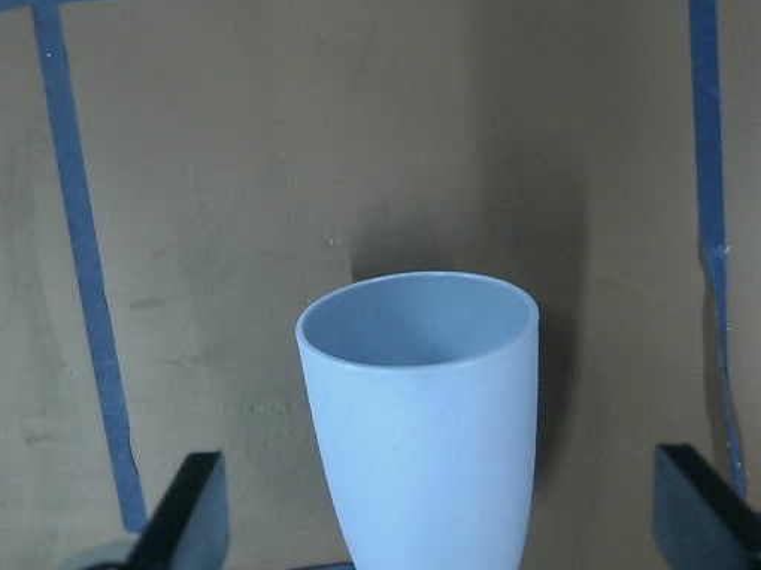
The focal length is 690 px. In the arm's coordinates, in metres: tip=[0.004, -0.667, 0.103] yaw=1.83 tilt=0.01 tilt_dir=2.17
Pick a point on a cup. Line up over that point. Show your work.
Cup: at (405, 387)
Going straight down, the gripper lands at: (425, 407)
Offset right in the image ~ -0.005 m
Offset up in the image ~ 0.007 m
Image right, in the arm's axes = (cos(yaw), sin(yaw)) = (cos(1.83), sin(1.83)) = (-0.256, 0.967)
Image up, in the arm's axes = (-sin(yaw), cos(yaw)) = (-0.967, -0.256)
Move = offset right * image right + offset up * image up = -0.005 * (-0.256, 0.967) + 0.007 * (-0.967, -0.256) = (-0.005, -0.007) m
New position = tip + move = (0.004, -0.667) + (-0.005, -0.007) = (-0.001, -0.674) m
Length of the move = sqrt((-0.005)**2 + (-0.007)**2) = 0.009 m
Lined up before moving (within 0.02 m)? 0.009 < 0.02, so yes
